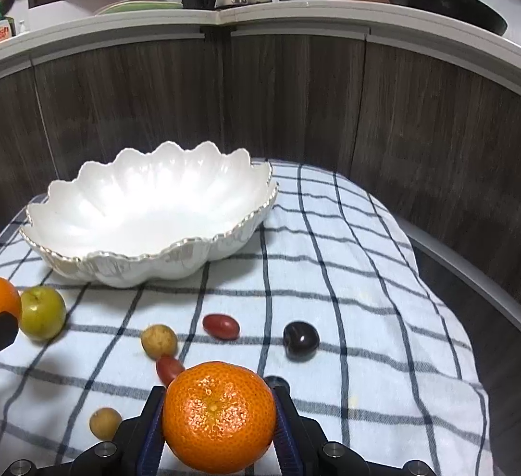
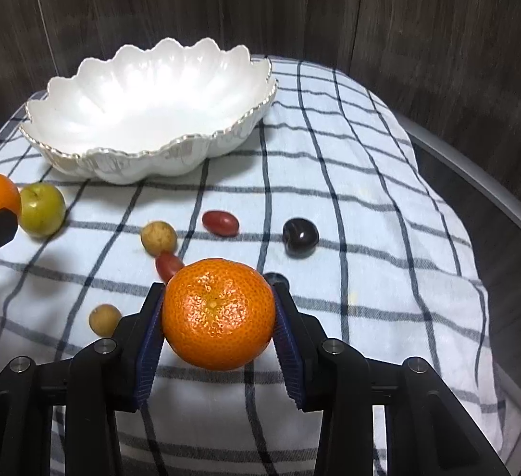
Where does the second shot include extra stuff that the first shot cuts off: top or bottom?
Bottom
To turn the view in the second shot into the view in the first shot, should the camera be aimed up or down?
Up
